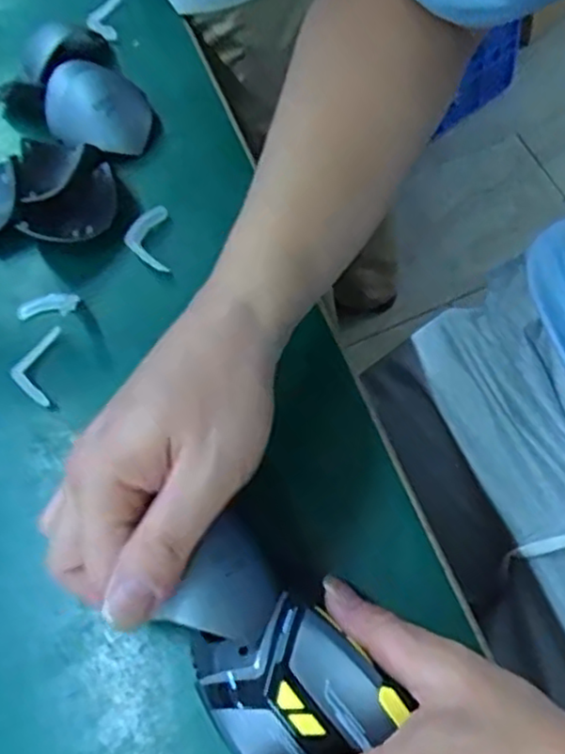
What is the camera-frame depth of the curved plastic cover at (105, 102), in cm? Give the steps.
Opposite edges: (43, 108), (151, 108)
True size across the view: about 6.9 cm
Size in the image = 151 - 43 = 108 px
Focal length: about 700 px
Depth = focal length * true size / size in the image = 700 * 6.9 / 108 = 44.7 cm
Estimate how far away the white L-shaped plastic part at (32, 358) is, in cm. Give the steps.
Opposite edges: (55, 326), (46, 409)
True size across the view: about 4.5 cm
Size in the image = sqrt((55 - 46)^2 + (409 - 326)^2) = 83 px
Depth = focal length * true size / size in the image = 700 * 4.5 / 83 = 38.0 cm
